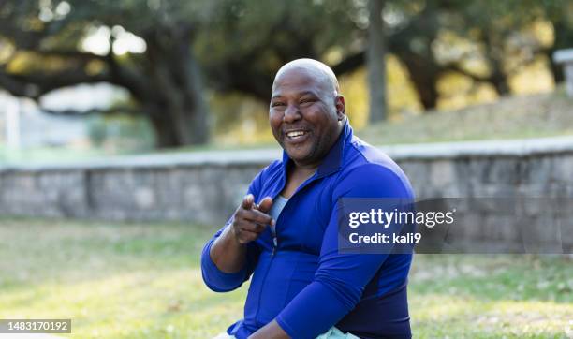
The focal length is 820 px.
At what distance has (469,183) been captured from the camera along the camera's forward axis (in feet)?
27.0

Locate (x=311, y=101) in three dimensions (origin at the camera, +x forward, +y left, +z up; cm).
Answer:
(290, -9, 24)

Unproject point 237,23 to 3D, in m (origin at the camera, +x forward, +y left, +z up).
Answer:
(19.77, 1.19, 3.52)

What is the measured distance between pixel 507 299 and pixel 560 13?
394 inches

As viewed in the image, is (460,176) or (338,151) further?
(460,176)

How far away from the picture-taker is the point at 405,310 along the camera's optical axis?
9.66 ft

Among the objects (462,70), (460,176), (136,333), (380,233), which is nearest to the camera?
(380,233)

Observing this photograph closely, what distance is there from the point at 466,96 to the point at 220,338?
84.9 ft

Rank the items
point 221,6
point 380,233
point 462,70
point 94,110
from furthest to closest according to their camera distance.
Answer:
point 462,70
point 94,110
point 221,6
point 380,233

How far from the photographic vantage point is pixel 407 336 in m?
2.94

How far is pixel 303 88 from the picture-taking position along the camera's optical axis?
2.89m

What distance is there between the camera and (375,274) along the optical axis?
2814 millimetres

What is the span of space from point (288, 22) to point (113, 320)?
49.6ft

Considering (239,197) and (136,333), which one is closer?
(136,333)

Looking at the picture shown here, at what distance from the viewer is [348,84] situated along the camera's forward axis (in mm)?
29109

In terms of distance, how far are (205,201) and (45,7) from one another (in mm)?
8249

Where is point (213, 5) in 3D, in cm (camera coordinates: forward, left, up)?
(1523, 137, 306)

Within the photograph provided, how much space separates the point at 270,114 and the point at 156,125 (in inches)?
759

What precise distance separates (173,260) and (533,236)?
387 centimetres

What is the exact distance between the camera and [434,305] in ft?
19.5

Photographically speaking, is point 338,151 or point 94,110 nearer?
point 338,151

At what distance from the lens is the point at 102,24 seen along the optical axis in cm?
1811

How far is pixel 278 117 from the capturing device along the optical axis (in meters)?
2.97
